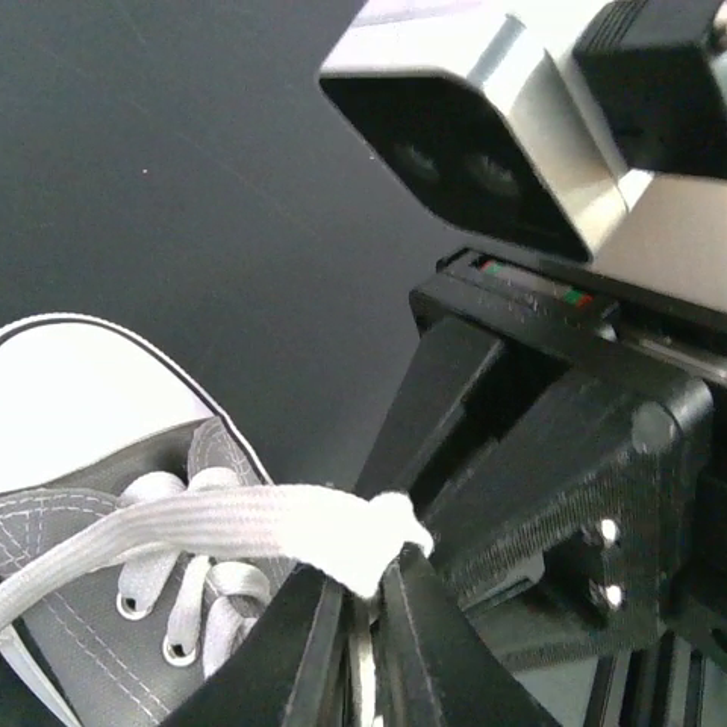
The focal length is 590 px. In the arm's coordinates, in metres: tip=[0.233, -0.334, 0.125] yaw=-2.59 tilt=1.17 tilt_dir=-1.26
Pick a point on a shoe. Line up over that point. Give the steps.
Shoe: at (93, 476)
Going straight down, the gripper lands at: (362, 572)
Error right in the picture ≈ -0.040 m
Error up in the picture ≈ 0.041 m
Picture right, in the arm's axes = (cos(yaw), sin(yaw)) = (cos(-2.59), sin(-2.59)) = (-0.852, -0.524)
Picture up, in the arm's axes = (-sin(yaw), cos(yaw)) = (0.524, -0.852)
Move = error right · picture right + error up · picture up = -0.040 · (-0.852, -0.524) + 0.041 · (0.524, -0.852) = (0.056, -0.014) m
New position = tip + move = (0.233, -0.334) + (0.056, -0.014) = (0.289, -0.348) m
Distance to move = √(0.056² + (-0.014)²) = 0.058 m
Lined up before the move (within 0.02 m)? 0.058 ≥ 0.02, so no
